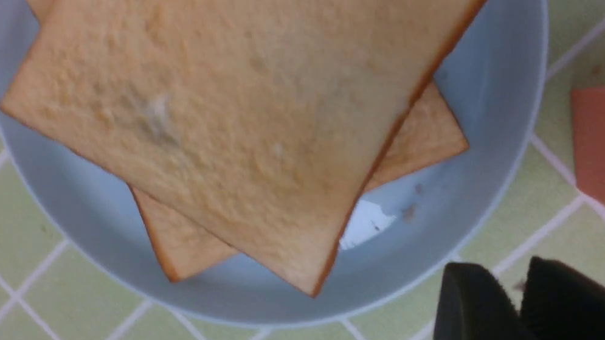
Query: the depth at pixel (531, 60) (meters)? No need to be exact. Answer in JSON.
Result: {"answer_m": 0.17}
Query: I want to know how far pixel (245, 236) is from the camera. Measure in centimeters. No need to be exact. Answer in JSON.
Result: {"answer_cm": 18}
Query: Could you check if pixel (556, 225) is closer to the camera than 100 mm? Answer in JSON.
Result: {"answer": false}
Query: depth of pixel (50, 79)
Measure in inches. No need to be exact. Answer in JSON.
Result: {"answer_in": 7}
